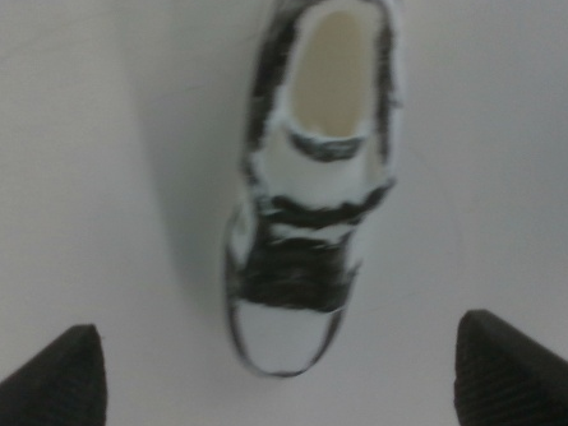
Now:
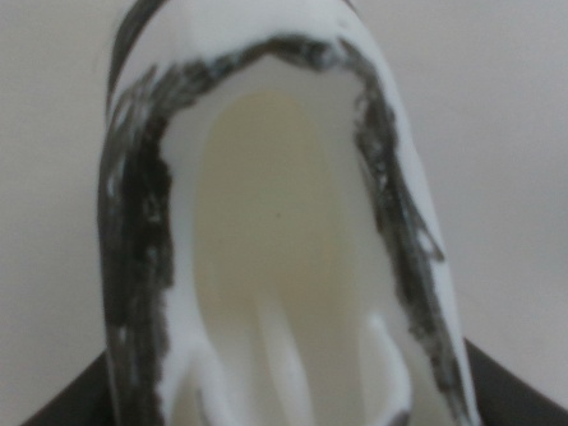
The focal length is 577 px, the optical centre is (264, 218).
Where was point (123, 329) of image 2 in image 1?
on the gripper
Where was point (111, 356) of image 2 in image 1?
on the gripper
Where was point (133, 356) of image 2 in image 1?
on the gripper
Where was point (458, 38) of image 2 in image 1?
out of view
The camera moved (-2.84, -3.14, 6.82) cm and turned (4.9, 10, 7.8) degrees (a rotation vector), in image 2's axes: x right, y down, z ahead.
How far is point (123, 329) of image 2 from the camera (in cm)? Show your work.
In image 1: it moves with the camera, so can't triangulate
Depth ≈ 9.8 cm
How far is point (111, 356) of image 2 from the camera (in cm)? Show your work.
In image 1: it moves with the camera, so can't triangulate
Depth ≈ 9.9 cm
